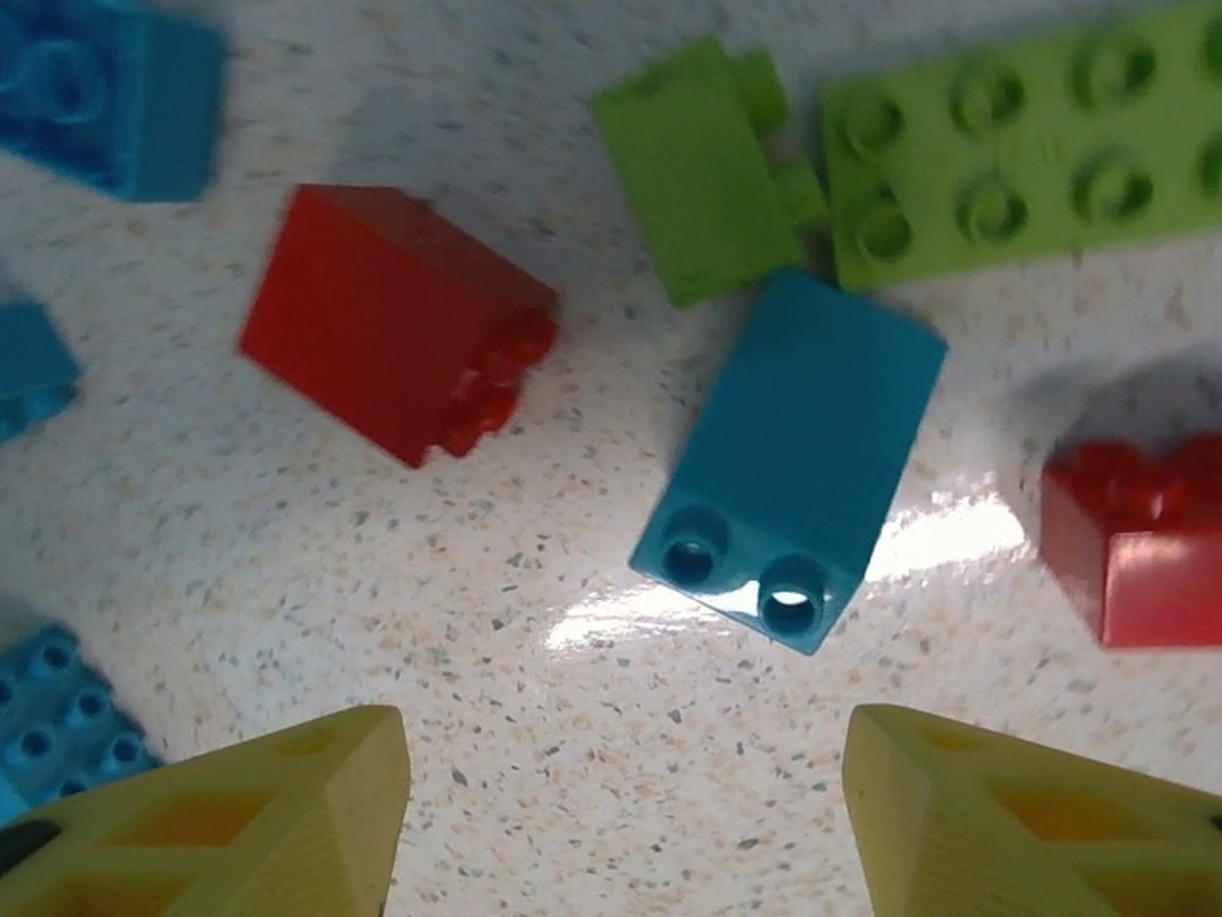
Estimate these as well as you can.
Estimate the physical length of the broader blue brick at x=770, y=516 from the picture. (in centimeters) I'd put the broader blue brick at x=770, y=516 at 5.5cm.
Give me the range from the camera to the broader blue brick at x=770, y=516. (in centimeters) 10.8cm from the camera.
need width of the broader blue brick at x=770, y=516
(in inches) About 1.2in, judging by the image.
